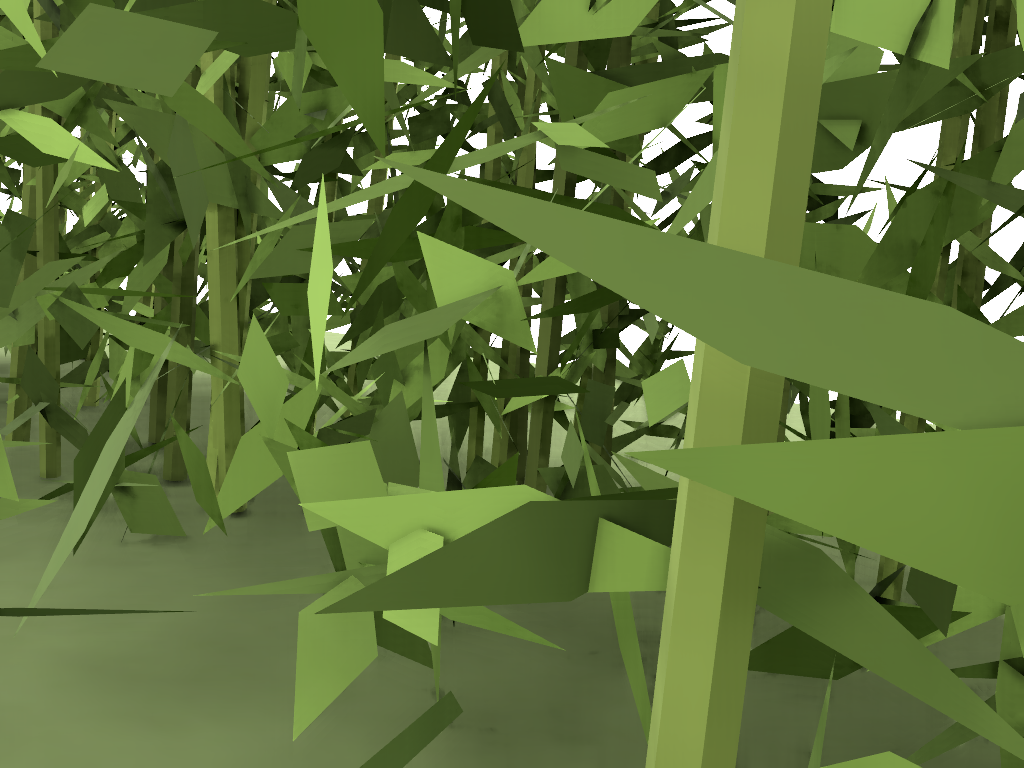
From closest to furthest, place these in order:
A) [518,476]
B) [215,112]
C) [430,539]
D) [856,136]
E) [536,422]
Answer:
[430,539]
[856,136]
[215,112]
[536,422]
[518,476]

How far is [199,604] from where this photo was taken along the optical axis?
2.225 m

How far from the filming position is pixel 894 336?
0.608 metres

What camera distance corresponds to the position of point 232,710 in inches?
67.36

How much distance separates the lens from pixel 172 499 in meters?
3.175

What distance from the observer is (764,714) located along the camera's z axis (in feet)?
6.236

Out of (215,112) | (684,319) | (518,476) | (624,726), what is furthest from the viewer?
(518,476)

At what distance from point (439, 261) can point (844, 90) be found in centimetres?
75.5

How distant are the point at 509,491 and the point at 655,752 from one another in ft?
0.967

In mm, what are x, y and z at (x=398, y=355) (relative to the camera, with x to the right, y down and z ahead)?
(-372, -93, 3195)

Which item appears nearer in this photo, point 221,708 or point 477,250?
point 221,708

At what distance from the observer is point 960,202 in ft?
6.588

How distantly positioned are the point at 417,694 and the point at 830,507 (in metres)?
1.497

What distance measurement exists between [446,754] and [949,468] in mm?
1293

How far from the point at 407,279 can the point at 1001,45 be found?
1.747 m

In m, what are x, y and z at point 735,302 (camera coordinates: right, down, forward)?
(0.147, -0.053, 0.639)

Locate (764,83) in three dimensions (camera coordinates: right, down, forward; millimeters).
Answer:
(210, -249, 809)

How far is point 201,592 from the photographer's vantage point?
2.307m

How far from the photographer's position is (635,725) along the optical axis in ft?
5.901

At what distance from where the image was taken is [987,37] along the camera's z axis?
2695mm

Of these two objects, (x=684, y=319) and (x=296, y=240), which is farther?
(x=296, y=240)

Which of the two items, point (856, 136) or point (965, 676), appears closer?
point (965, 676)

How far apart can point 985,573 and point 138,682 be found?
5.324 feet
